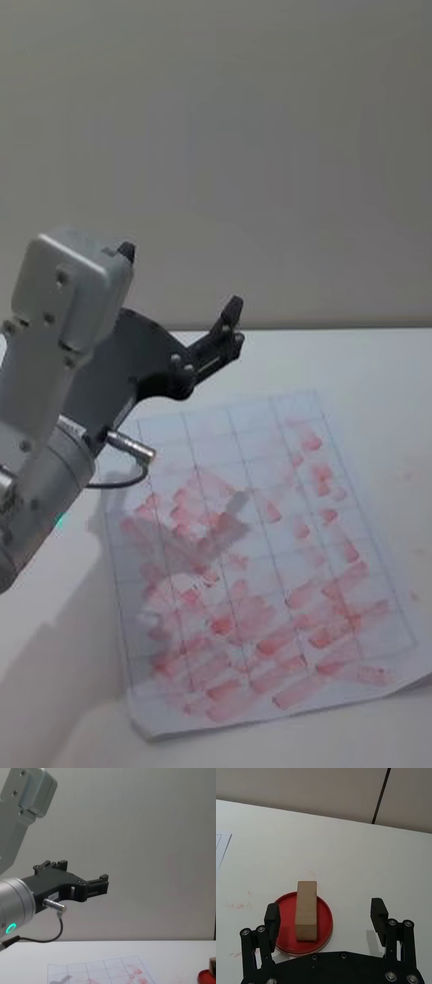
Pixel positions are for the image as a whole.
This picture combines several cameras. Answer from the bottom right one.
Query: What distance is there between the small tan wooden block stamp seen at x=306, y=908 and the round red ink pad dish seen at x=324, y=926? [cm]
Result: approx. 3.2 centimetres
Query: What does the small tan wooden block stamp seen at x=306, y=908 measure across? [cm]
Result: approx. 1.8 centimetres
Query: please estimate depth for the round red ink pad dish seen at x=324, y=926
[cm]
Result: approx. 20.4 centimetres
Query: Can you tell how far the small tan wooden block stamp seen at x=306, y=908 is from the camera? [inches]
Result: approx. 7.4 inches
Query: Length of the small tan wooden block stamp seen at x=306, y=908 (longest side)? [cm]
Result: approx. 5.2 centimetres
